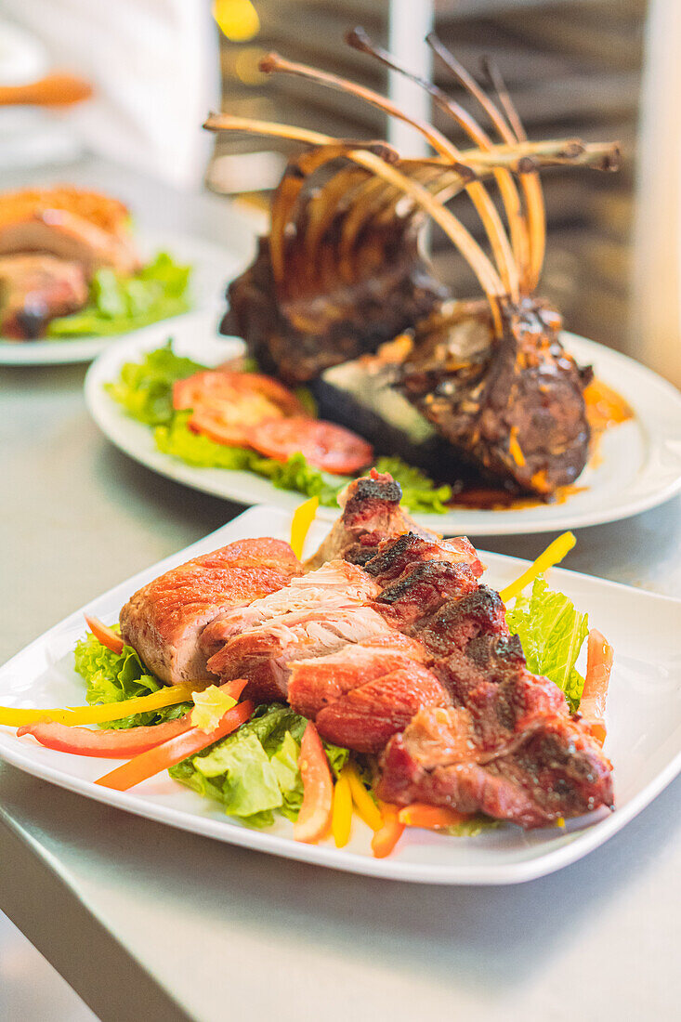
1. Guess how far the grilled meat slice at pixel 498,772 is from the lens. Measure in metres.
0.551
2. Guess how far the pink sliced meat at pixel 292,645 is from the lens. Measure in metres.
0.599
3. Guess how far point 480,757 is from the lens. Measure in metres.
0.555
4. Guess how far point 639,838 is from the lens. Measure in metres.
0.588
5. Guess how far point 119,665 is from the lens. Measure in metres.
0.650
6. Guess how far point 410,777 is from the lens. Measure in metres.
0.553
